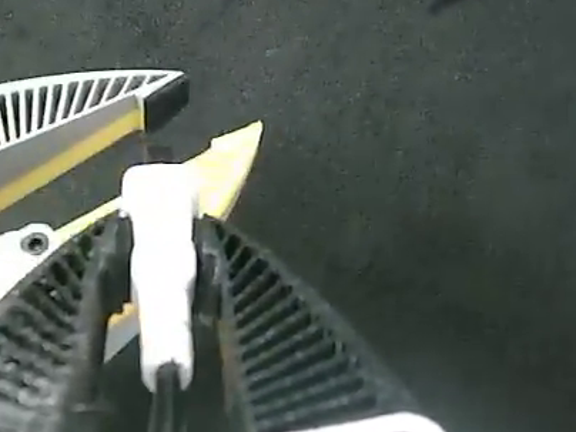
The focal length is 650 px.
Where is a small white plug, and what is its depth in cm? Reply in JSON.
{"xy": [161, 265], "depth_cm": 12.2}
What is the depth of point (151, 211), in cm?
12.9
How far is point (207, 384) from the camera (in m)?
0.228
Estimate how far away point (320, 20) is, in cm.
26.6
